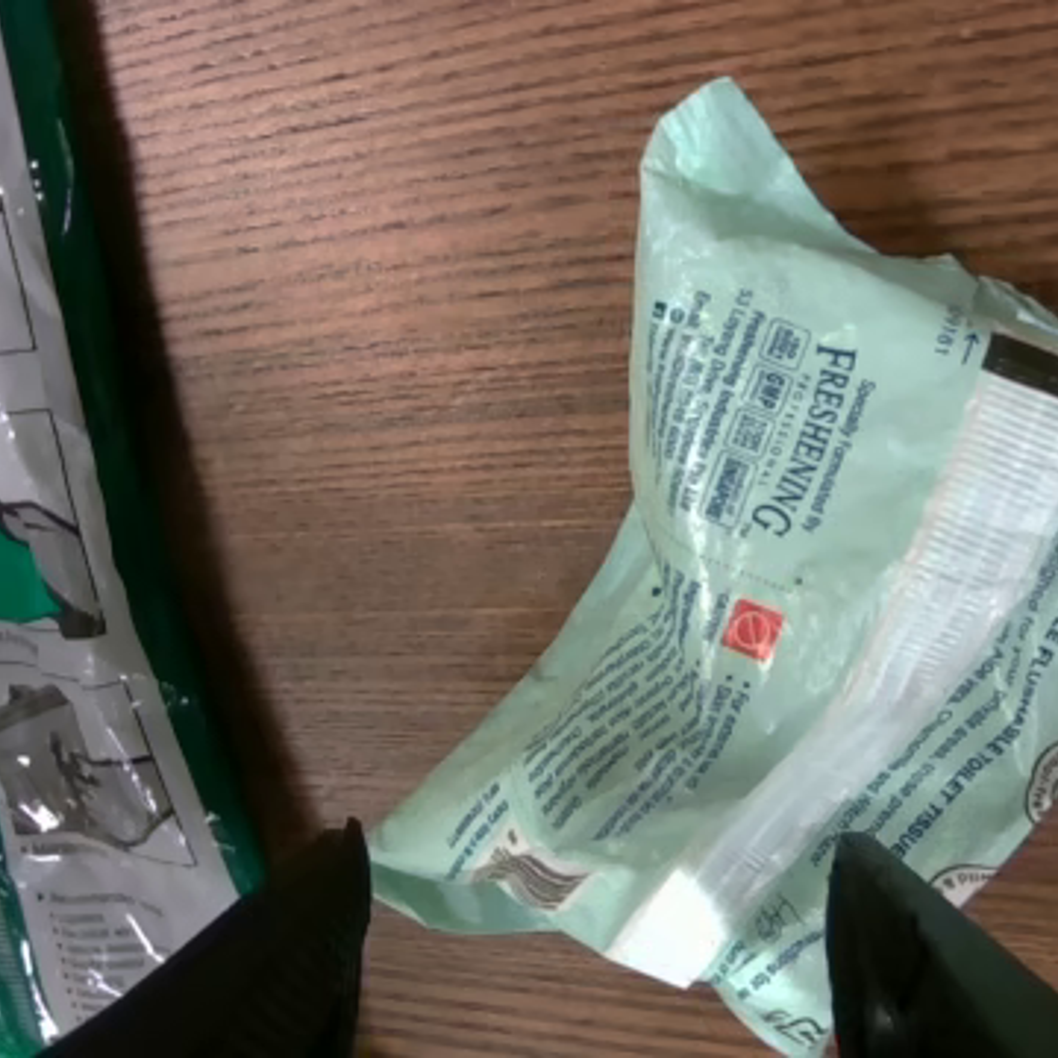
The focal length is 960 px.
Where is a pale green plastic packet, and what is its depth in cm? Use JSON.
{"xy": [962, 501], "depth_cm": 9.3}
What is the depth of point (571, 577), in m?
0.15
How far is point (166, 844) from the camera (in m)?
0.17
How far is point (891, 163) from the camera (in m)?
0.12
